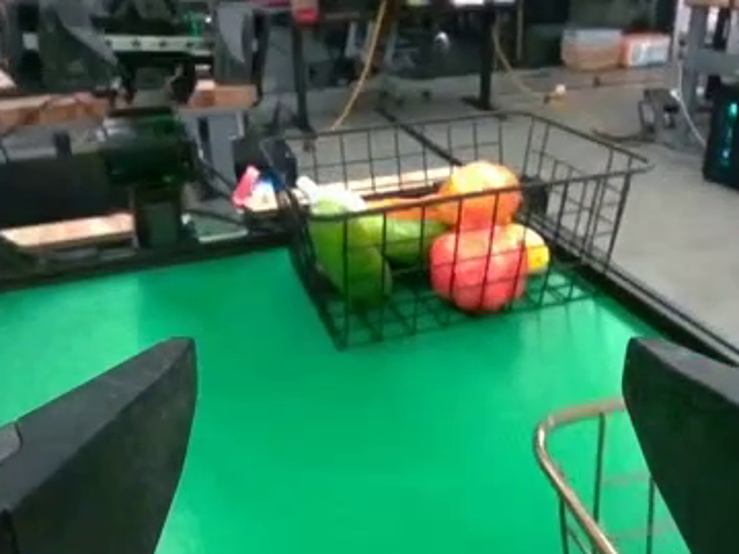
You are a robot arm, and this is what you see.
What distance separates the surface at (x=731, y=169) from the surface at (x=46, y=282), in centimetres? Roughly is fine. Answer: 339 centimeters.
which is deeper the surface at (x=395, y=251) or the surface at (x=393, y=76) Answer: The surface at (x=393, y=76).
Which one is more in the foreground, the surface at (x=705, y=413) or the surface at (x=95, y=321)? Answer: The surface at (x=705, y=413).
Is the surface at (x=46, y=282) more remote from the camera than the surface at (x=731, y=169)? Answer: No.
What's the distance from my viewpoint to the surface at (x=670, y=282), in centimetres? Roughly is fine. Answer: 245 centimeters.
